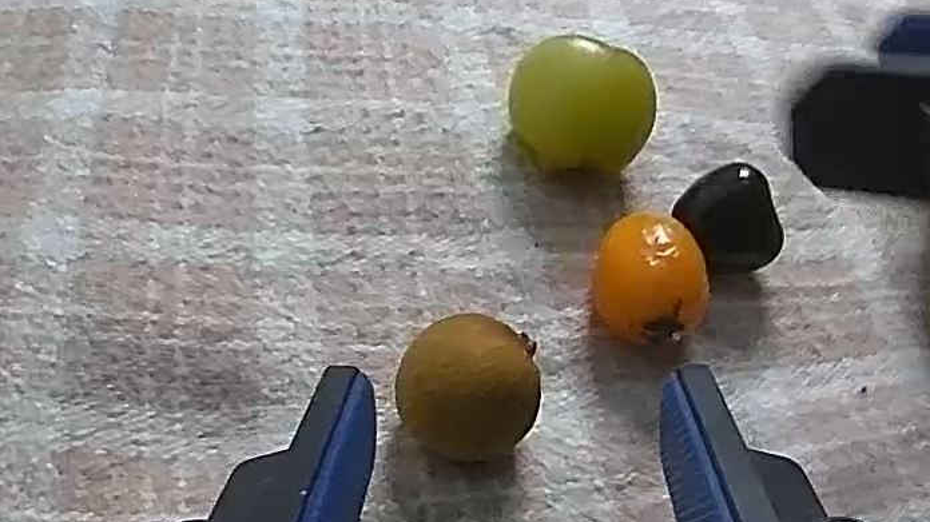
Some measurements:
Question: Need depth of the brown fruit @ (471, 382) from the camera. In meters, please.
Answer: 0.131 meters

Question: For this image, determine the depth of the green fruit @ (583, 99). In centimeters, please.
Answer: 18.1 centimeters

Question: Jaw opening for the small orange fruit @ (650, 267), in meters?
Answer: 0.023 meters

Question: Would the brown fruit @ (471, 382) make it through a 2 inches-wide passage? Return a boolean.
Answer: true

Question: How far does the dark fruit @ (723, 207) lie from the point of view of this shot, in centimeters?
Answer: 17.8 centimeters

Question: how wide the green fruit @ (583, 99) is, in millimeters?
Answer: 34 millimeters

